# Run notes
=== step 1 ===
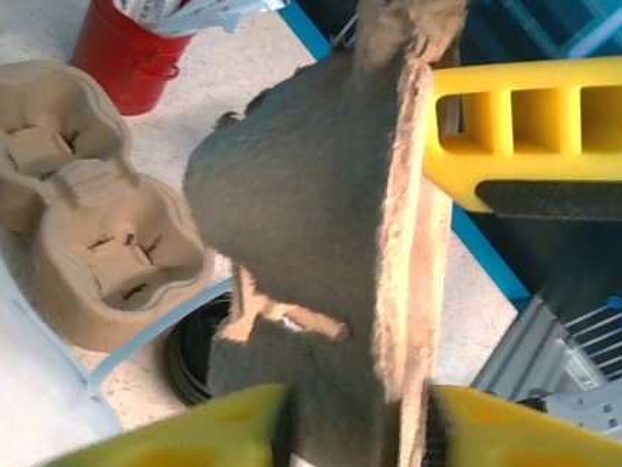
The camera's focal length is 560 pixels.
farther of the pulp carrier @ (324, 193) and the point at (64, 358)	the point at (64, 358)
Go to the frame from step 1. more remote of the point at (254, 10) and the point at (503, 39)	the point at (503, 39)
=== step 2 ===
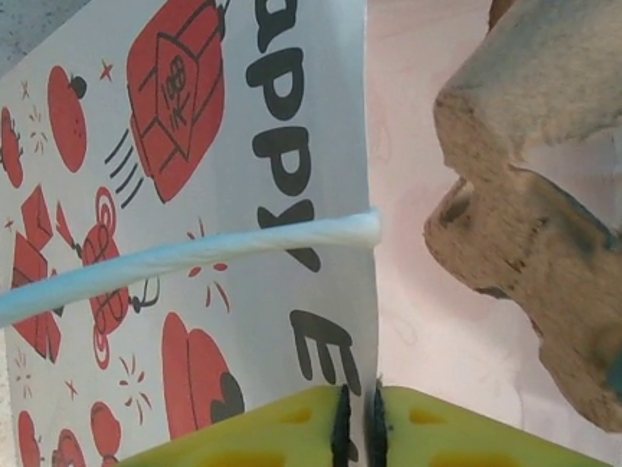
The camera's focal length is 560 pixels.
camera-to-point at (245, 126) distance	119 millimeters
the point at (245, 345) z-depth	124 millimeters
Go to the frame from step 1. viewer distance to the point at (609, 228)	692 millimeters
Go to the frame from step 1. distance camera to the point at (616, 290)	718 millimeters
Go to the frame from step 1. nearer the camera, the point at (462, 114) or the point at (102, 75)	the point at (462, 114)
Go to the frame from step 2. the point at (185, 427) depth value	153 millimeters
